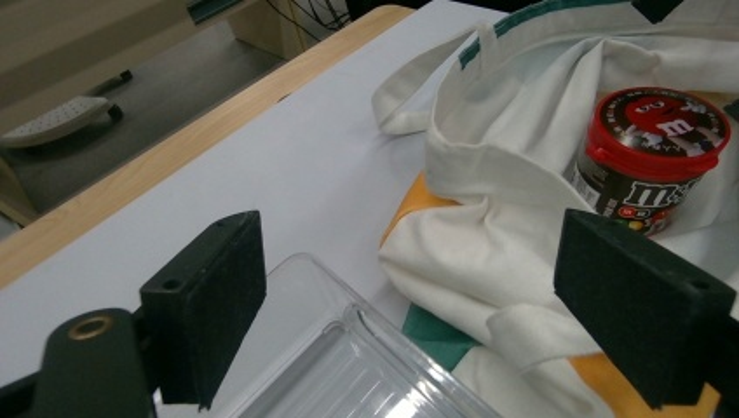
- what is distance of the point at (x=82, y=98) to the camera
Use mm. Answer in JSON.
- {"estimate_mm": 1551}
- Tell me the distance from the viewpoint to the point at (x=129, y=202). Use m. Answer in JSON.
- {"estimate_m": 0.373}
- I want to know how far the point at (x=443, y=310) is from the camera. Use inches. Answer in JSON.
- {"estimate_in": 7.8}
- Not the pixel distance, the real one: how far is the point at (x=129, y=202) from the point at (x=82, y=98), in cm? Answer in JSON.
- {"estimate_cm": 158.0}
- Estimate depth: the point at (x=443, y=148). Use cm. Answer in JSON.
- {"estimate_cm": 17.9}
